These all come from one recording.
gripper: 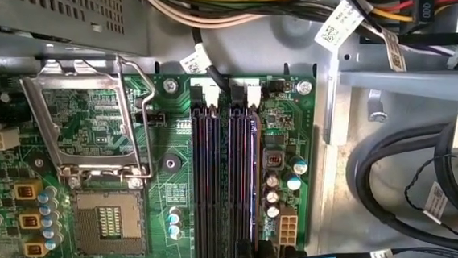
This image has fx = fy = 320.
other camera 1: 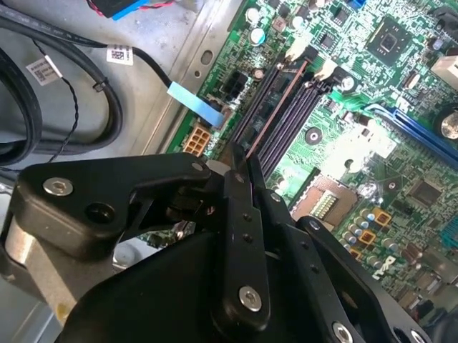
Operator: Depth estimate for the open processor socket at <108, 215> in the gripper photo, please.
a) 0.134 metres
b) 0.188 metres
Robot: b)
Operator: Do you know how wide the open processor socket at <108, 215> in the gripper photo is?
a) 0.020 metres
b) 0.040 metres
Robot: b)
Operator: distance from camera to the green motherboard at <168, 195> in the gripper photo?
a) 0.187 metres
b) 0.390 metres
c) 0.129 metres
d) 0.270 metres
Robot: a)
